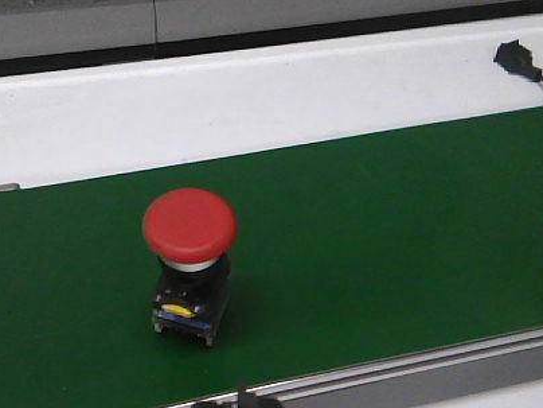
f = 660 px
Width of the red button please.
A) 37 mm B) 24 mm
A) 37 mm
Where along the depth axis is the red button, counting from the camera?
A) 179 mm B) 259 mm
B) 259 mm
